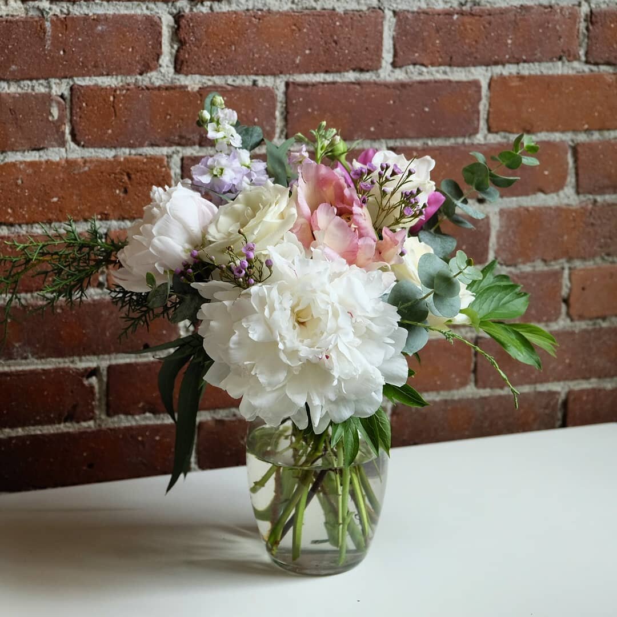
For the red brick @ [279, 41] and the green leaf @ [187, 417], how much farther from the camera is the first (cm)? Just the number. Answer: 18.4
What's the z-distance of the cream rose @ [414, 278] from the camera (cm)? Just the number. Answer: 94.4
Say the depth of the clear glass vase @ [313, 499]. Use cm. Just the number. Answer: 100.8
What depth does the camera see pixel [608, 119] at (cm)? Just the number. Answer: 132.7
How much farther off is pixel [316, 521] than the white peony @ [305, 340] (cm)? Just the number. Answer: 13.2
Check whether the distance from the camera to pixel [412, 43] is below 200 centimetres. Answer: Yep.
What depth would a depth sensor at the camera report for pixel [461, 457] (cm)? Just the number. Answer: 124.6
